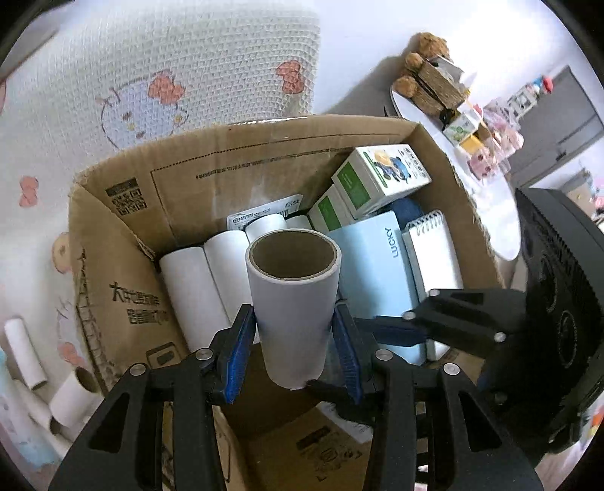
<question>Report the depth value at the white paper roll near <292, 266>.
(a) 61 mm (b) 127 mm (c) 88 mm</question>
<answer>b</answer>
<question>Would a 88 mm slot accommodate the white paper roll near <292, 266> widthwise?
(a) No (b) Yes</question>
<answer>b</answer>
